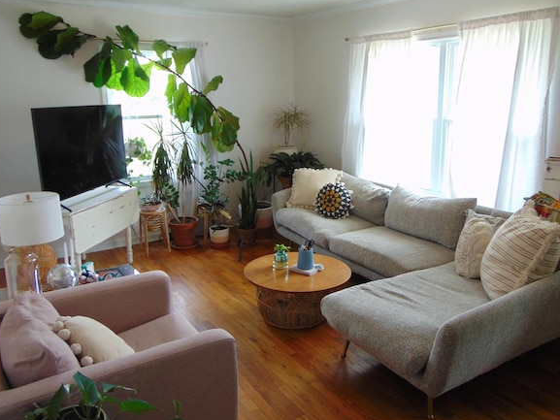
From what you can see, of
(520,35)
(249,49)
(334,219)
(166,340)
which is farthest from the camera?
(249,49)

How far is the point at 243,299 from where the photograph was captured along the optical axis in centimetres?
368

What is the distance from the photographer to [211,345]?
181 cm

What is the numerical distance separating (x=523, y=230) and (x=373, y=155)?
221 cm

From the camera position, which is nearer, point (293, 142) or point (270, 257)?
point (270, 257)

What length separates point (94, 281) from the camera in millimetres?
2716

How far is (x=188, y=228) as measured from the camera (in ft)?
15.8

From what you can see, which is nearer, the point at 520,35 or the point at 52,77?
the point at 520,35

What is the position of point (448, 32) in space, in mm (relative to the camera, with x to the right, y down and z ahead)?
(1383, -1455, 3746)

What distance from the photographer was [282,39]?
18.0 ft

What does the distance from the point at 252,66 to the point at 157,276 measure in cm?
353

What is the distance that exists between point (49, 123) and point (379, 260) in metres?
2.83

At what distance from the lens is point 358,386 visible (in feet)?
8.39

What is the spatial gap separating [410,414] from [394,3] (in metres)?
3.51

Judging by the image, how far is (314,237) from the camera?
3961 mm

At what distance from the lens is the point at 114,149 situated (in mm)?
4309

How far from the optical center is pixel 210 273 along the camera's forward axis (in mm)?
4233

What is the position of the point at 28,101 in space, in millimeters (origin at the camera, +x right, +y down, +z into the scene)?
(-2295, -993, 4184)

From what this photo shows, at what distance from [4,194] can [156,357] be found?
3.33m

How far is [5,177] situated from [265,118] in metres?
2.81

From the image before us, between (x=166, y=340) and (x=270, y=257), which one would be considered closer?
(x=166, y=340)

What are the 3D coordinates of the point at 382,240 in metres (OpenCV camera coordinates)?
(0.81, 0.24, 3.62)

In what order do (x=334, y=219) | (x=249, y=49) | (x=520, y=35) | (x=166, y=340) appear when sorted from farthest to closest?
(x=249, y=49), (x=334, y=219), (x=520, y=35), (x=166, y=340)
